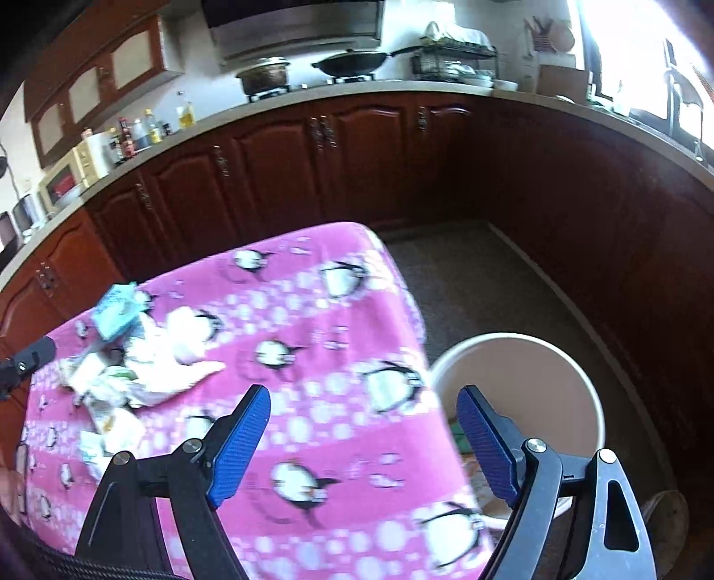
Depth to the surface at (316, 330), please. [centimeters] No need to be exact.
29 cm

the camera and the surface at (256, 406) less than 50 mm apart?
no

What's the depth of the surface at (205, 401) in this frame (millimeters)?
249 mm

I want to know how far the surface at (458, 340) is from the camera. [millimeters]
929 mm

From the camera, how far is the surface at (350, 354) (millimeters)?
266 mm

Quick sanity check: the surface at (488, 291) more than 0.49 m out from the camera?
yes

